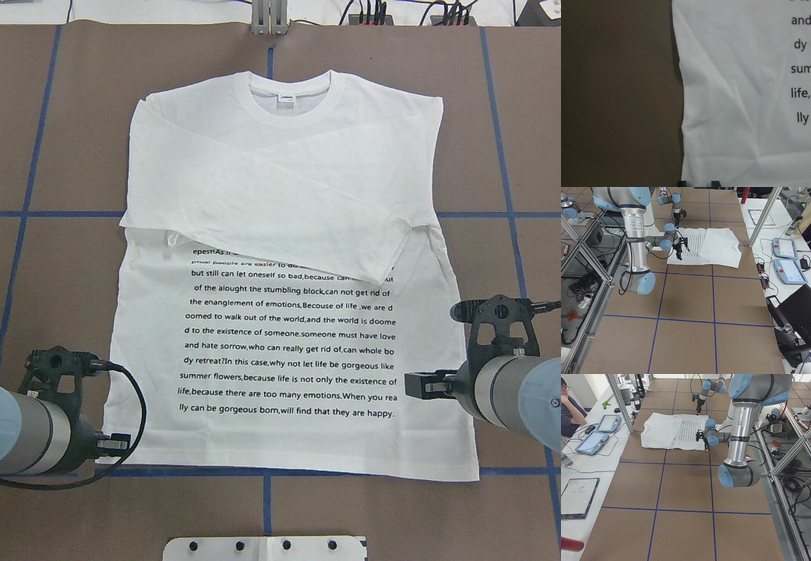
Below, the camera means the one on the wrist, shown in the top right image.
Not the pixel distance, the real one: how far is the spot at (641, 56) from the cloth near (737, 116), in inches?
3.9 inches
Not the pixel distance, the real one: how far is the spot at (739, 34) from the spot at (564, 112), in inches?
6.4 inches
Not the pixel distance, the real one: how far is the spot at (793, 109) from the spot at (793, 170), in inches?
2.2 inches
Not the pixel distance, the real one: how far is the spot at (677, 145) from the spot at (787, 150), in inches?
3.9 inches
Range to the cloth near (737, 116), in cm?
16.1 centimeters
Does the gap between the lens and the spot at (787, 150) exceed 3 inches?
yes
